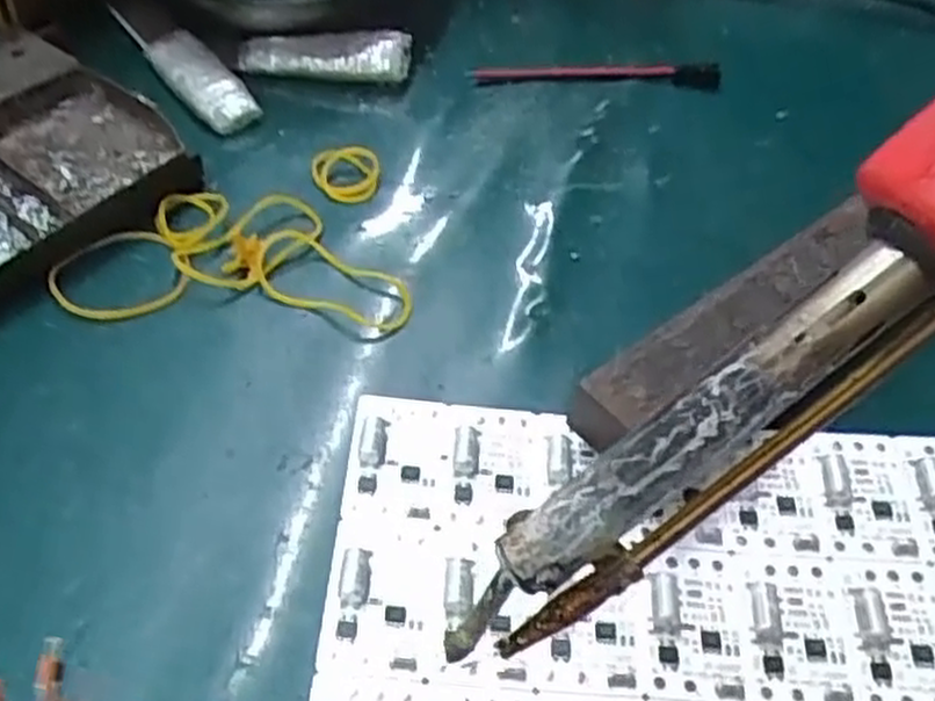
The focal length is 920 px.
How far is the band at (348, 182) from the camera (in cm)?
32.3
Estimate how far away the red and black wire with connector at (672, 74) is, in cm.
37.3
